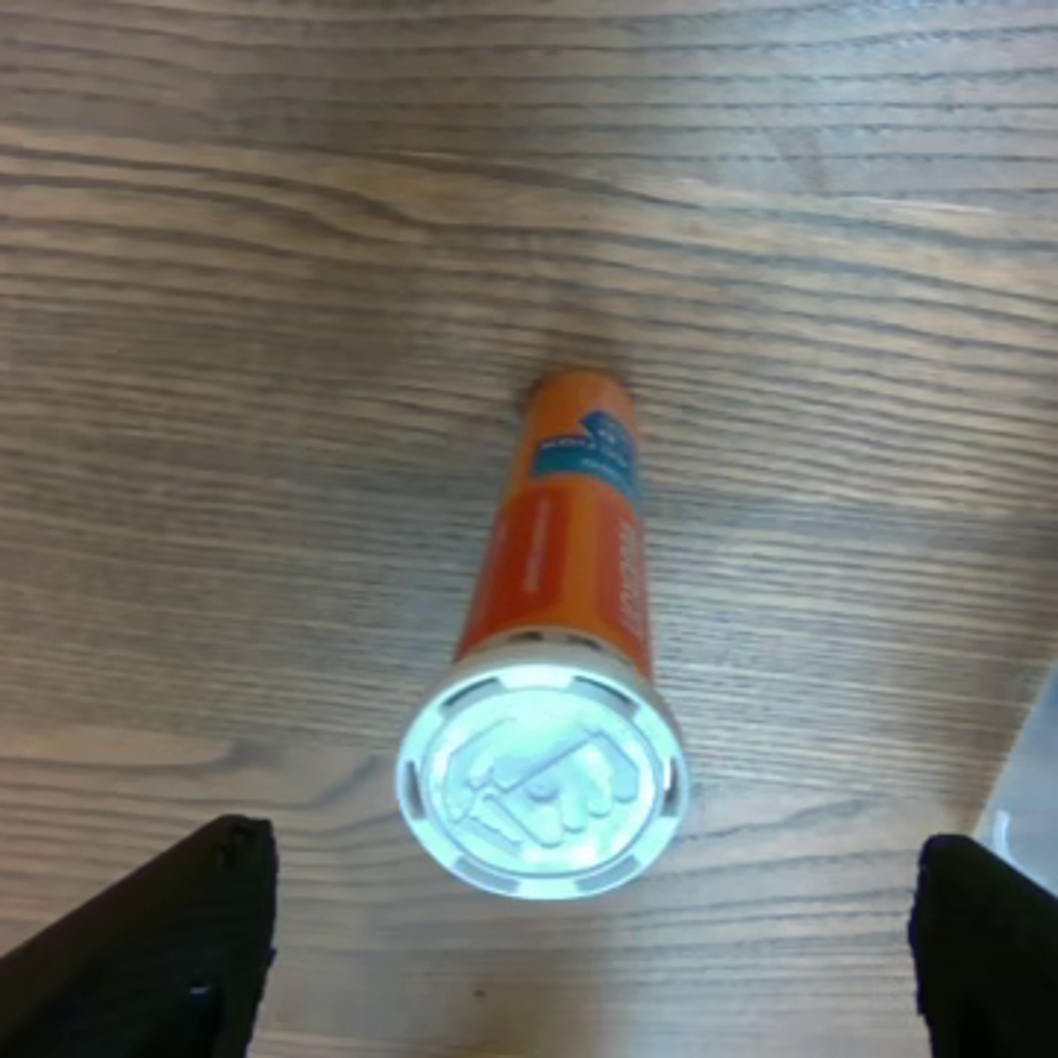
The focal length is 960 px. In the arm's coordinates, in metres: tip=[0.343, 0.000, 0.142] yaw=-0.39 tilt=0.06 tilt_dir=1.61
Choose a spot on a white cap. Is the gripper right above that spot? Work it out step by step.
White cap: pixel (545, 783)
Spot straight below the gripper: (586, 781)
Gap right in the image ≈ -0.005 m
Gap up in the image ≈ -0.001 m
Image right, in the arm's axes = (cos(yaw), sin(yaw)) = (cos(-0.39), sin(-0.39)) = (0.925, -0.380)
Image up, in the arm's axes = (-sin(yaw), cos(yaw)) = (0.380, 0.925)
Move = gap right · image right + gap up · image up = -0.005 · (0.925, -0.380) + (-0.001) · (0.380, 0.925) = (-0.005, 0.001) m
Goal = tip + move = (0.343, 0.000) + (-0.005, 0.001) = (0.338, 0.001) m
Distance to move = √((-0.005)² + 0.001²) = 0.005 m
Lined up (within 0.02 m)? 0.005 < 0.02, so yes
